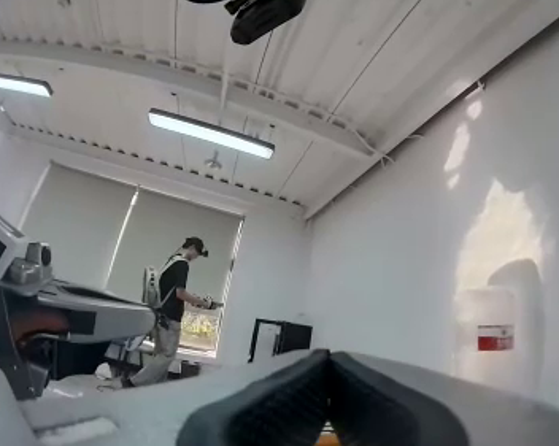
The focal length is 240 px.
checking depth order, the point at (385, 207) or the point at (462, 189) nearer the camera?
Answer: The point at (462, 189)
what's the real distance the point at (302, 269) to the point at (264, 272)
(Unit: feet)
Answer: Approximately 2.0 feet
Find the depth of the point at (366, 124). (Unit: feet)
Answer: Approximately 7.0 feet
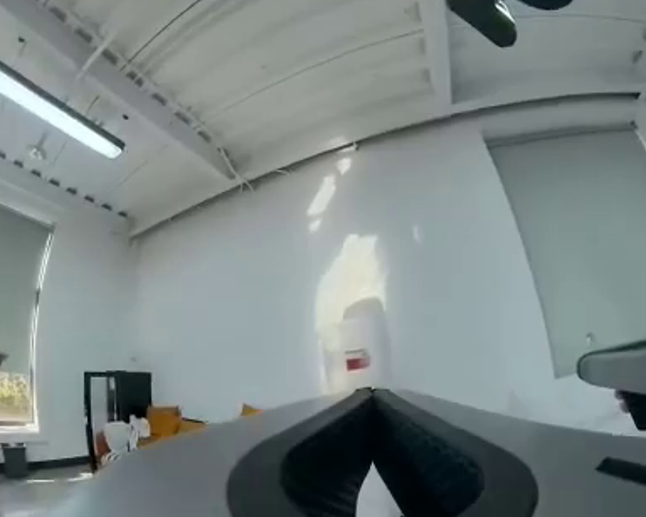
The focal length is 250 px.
checking depth order, the point at (177, 211) or the point at (549, 287) nearer the camera?
Answer: The point at (549, 287)
what's the real distance the point at (224, 307) to the point at (468, 58)
(Unit: feet)
Answer: Approximately 9.1 feet
Find the depth of the point at (530, 258). (Unit: feet)
Answer: Approximately 4.4 feet
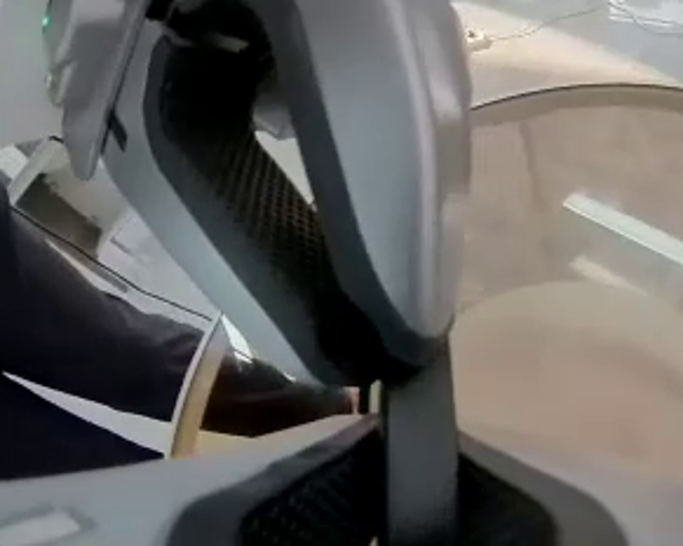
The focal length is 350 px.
checking depth order, the point at (294, 319) or the point at (616, 3) nearer the camera?
Answer: The point at (294, 319)
what's the real distance the point at (616, 3) to the point at (623, 26)
(Unit: feet)
Answer: Approximately 0.9 feet
Find the depth of the point at (663, 10). (Unit: feet)
Answer: Approximately 2.8 feet
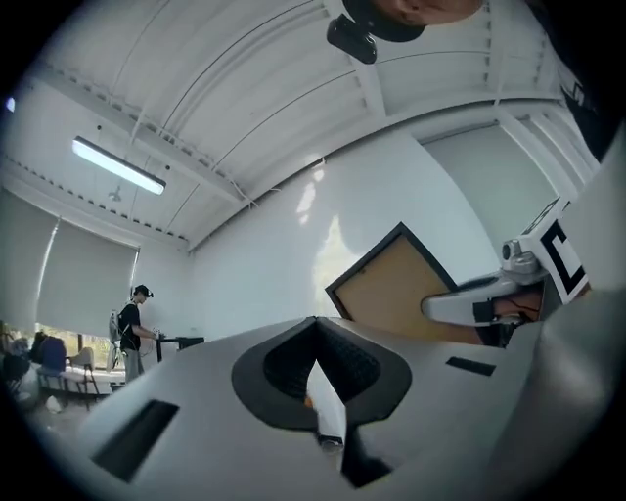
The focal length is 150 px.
checking depth order, the point at (324, 207) or the point at (209, 216) nearer the camera?
Answer: The point at (324, 207)
what's the real distance the point at (209, 216) to the point at (379, 120)
(Unit: feet)
Answer: Approximately 9.2 feet
Find the depth of the point at (416, 218). (Unit: feet)
Answer: Approximately 3.4 feet
